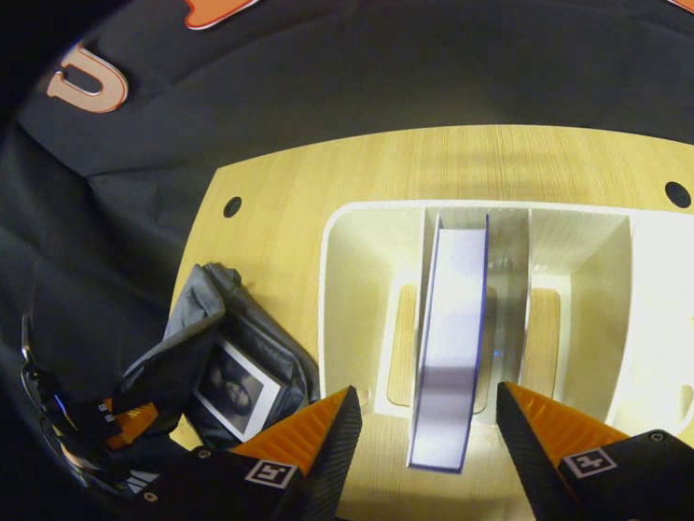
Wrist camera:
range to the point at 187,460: 7cm.
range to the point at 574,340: 25cm.
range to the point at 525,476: 7cm.
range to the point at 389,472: 31cm.
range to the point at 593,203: 32cm.
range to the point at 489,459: 26cm.
